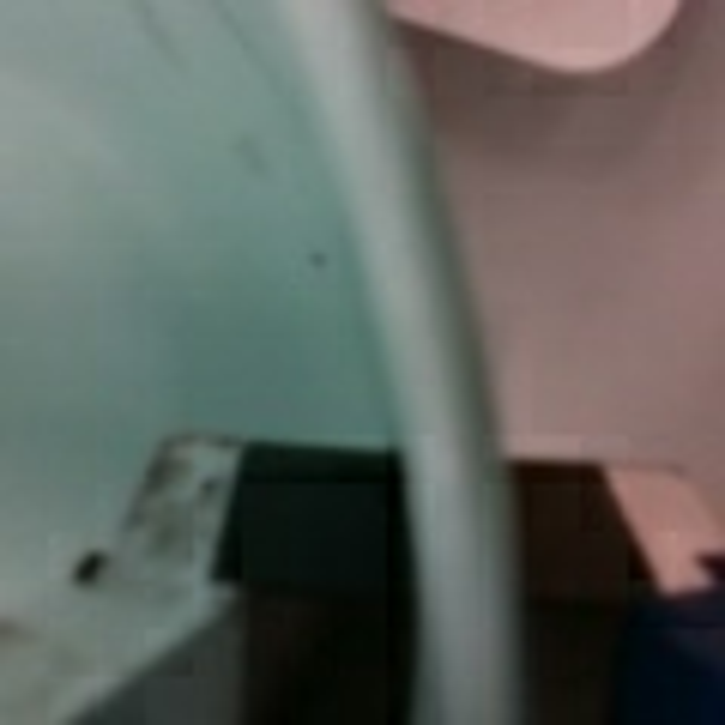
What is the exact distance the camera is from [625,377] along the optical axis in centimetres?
24.6

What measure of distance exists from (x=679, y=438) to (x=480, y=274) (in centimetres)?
7.1

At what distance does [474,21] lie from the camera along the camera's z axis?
0.604 ft

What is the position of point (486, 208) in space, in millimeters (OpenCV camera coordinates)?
(24, -47, 234)

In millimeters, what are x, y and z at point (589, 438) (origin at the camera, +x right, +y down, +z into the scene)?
(55, 13, 257)

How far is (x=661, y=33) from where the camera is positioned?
205mm

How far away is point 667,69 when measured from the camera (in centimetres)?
20.9

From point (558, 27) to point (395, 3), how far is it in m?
0.033

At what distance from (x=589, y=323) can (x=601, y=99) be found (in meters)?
0.057

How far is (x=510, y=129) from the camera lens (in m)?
0.224

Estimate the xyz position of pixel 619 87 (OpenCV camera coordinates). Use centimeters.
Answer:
(5.2, -7.0, 21.3)

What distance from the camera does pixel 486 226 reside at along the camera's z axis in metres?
0.236

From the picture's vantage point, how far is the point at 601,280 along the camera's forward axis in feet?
0.772

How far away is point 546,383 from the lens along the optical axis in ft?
0.827

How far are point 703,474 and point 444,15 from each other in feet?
0.467

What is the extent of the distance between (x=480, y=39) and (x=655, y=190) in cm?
6.3

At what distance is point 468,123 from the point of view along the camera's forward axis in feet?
0.739
